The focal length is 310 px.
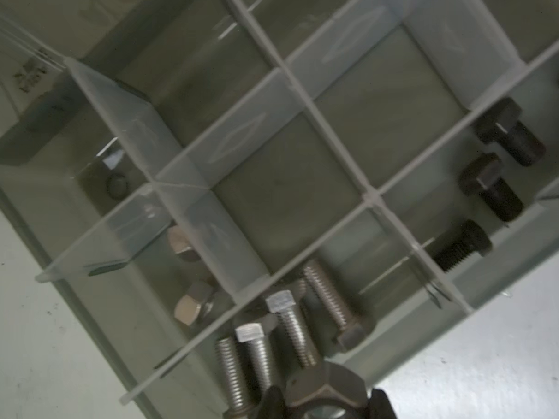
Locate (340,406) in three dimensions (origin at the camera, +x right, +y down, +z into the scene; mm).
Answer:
(17, 51, 81)

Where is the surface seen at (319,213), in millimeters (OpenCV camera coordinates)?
(25, 3, 182)

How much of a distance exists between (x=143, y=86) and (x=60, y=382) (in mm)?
190

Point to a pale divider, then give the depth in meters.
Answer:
[222,239], 0.163 meters

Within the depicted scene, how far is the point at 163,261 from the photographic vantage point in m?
0.206

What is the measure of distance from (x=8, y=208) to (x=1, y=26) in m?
0.114

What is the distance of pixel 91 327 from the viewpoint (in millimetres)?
163

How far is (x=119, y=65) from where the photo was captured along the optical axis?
0.576ft

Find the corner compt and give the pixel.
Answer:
(369, 363)

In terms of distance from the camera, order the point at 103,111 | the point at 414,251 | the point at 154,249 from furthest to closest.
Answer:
1. the point at 154,249
2. the point at 103,111
3. the point at 414,251

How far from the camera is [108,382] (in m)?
0.218

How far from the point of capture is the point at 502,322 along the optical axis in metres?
0.157

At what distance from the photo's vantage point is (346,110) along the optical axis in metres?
0.178

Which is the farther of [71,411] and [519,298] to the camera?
[71,411]

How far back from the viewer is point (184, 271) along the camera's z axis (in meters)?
0.203

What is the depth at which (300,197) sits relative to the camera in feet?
0.606

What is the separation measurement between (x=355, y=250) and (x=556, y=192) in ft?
0.364

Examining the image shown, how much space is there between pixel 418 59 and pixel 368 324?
14.0 centimetres
